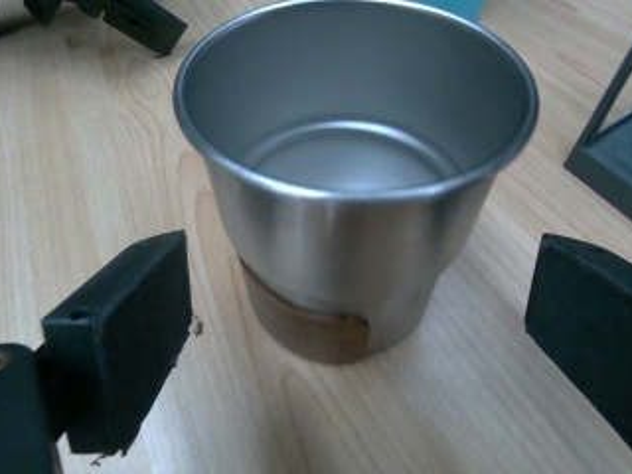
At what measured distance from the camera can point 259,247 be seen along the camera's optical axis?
96 mm

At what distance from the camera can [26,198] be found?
0.189 metres

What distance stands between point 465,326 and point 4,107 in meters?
0.258

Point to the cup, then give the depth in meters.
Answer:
(352, 198), 0.072 meters

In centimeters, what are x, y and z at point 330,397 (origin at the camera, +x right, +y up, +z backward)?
(0.5, -5.0, -13.4)

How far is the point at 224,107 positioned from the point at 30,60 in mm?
219

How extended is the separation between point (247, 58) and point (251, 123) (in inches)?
0.77

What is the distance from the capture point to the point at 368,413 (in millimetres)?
130

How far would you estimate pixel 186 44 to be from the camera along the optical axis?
0.890 ft

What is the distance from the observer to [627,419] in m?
0.069

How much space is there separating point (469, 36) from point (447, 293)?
0.086 m

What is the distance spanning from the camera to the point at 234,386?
0.136 m

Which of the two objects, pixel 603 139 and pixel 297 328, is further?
pixel 603 139

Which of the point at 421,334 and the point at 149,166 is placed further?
the point at 149,166

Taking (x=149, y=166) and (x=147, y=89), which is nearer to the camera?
(x=149, y=166)

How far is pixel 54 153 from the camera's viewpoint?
0.682 feet

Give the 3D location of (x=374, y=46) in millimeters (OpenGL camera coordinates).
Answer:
(17, 57, -128)

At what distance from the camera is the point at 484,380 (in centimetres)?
13.6
